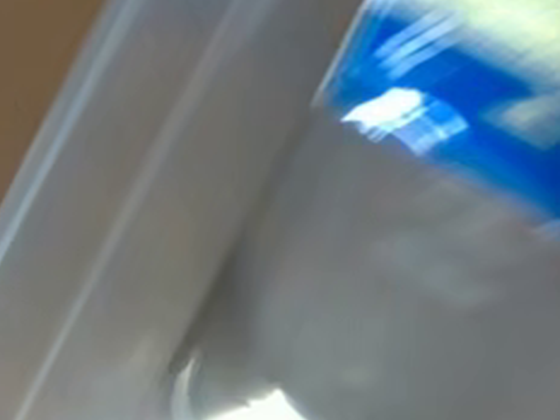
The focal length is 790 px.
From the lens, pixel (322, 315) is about 23.4 cm away.
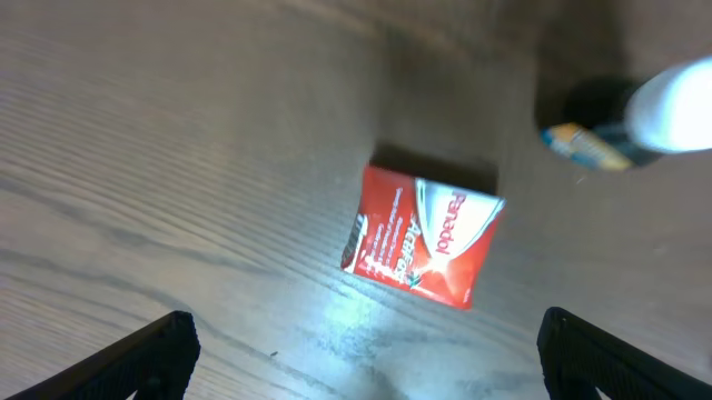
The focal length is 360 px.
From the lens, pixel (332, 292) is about 26.2 cm away.
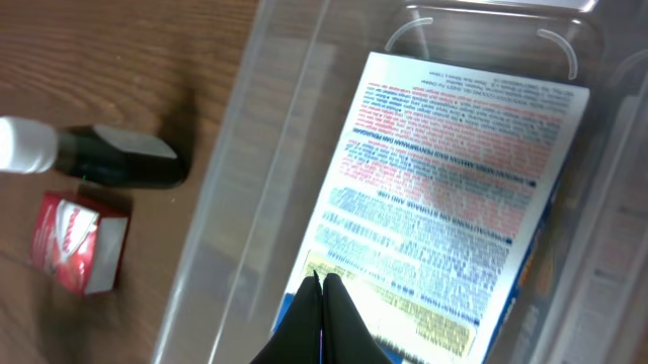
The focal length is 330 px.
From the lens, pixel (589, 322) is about 15.3 cm away.
